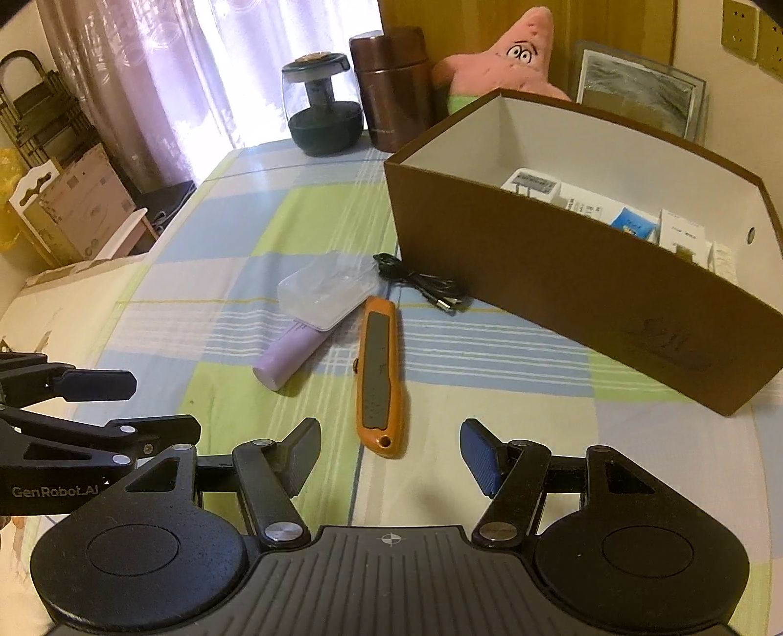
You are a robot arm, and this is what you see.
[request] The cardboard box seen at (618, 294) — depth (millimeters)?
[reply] 211 mm
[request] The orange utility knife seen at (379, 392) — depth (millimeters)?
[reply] 256 mm
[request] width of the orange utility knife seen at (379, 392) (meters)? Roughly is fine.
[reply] 0.03 m
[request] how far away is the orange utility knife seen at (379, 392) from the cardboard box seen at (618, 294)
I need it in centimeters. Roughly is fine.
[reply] 18 cm
